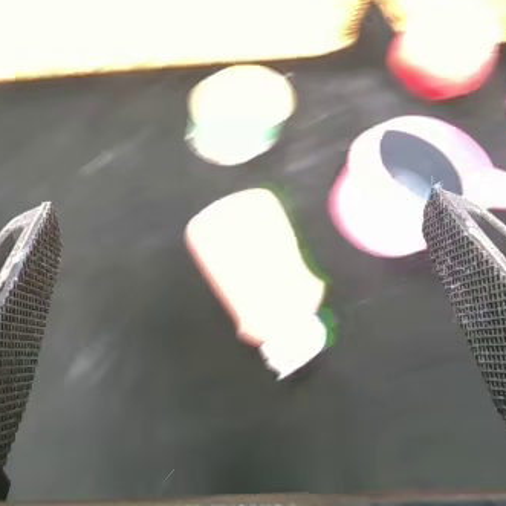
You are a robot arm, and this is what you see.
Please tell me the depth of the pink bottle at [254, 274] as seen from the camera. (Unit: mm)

305 mm

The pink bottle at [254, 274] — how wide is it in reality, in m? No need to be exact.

0.06 m

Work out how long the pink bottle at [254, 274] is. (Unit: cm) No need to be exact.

11 cm

